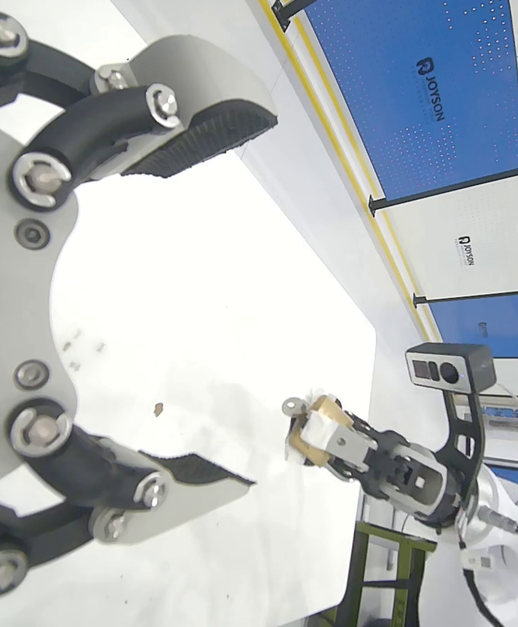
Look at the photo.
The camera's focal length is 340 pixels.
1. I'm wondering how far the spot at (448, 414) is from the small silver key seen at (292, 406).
Straight line: 6.2in.
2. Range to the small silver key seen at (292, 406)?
Looks like 9.8in.
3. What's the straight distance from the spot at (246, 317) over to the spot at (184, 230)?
5.7in or so.
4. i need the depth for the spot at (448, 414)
Roughly 11.6in from the viewpoint.
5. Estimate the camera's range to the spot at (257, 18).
Estimated at 62.2in.
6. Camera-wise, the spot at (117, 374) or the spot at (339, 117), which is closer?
The spot at (117, 374) is nearer the lens.
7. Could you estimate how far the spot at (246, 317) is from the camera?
18.0in from the camera.
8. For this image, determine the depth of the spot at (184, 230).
Roughly 15.0in from the viewpoint.
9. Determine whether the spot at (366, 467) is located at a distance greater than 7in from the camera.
yes
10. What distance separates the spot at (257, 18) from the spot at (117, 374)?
It's about 78.1in.
